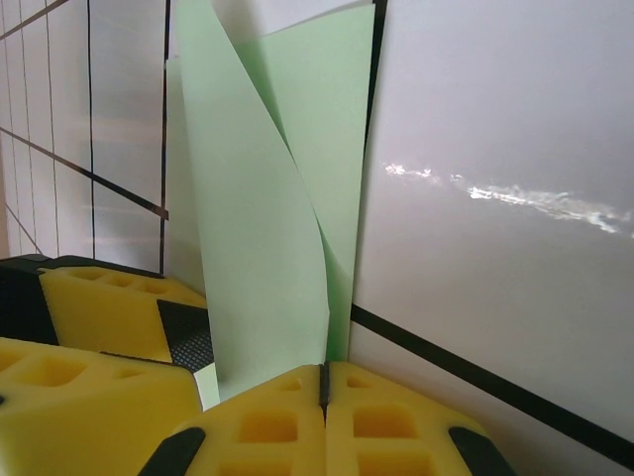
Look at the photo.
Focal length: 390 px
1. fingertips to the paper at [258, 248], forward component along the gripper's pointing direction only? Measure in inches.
Approx. 1.0 inches
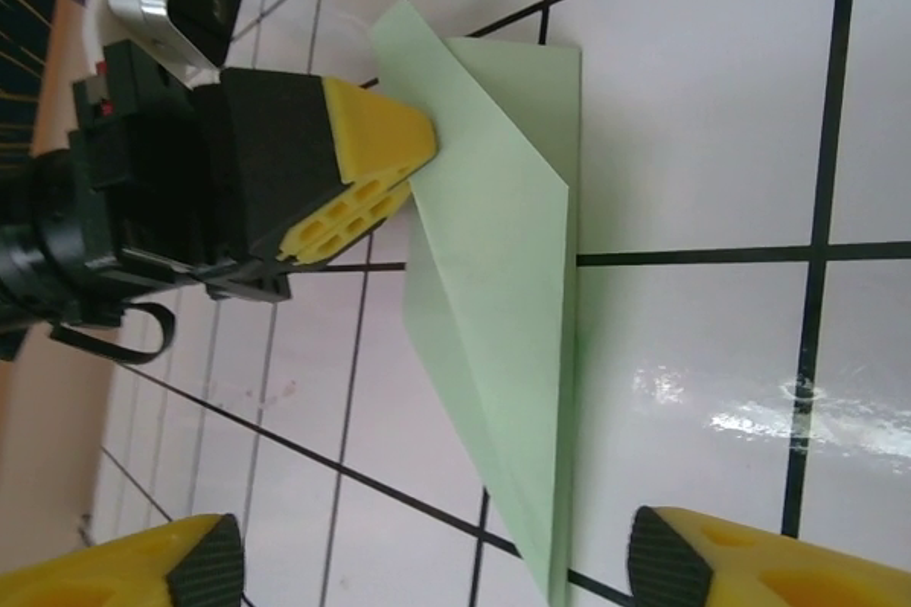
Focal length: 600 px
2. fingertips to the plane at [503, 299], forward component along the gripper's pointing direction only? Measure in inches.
Approx. 4.2 inches
